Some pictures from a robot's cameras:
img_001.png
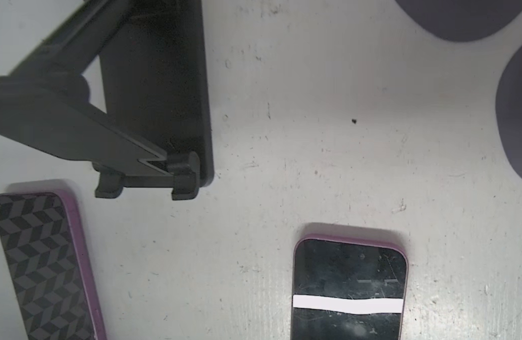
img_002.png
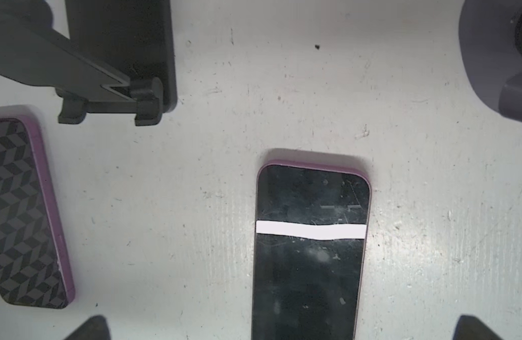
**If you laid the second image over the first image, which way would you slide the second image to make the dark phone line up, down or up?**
Down.

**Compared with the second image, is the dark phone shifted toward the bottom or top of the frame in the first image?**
Bottom.

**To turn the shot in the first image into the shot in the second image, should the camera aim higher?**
No.

